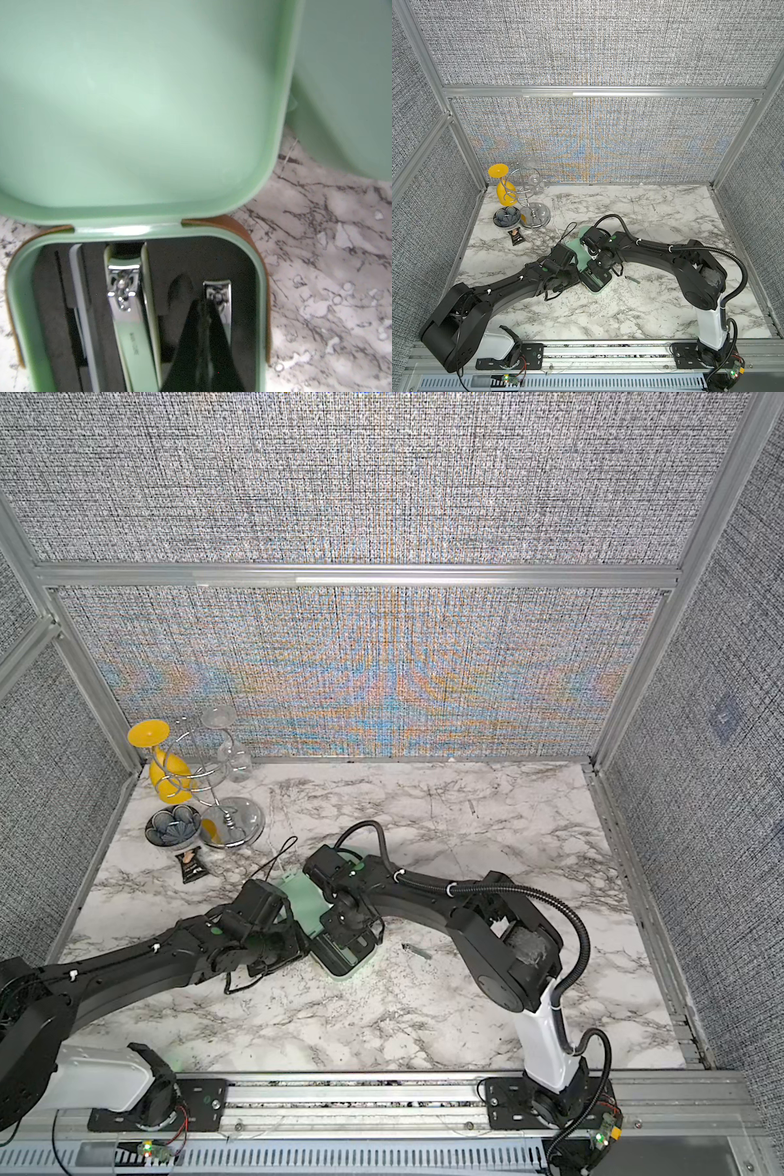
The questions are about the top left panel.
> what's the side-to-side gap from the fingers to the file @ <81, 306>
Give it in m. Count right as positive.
-0.054
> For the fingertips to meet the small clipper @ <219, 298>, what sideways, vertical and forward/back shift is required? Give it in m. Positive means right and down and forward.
0.006, -0.005, 0.004
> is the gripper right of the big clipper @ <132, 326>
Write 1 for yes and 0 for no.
1
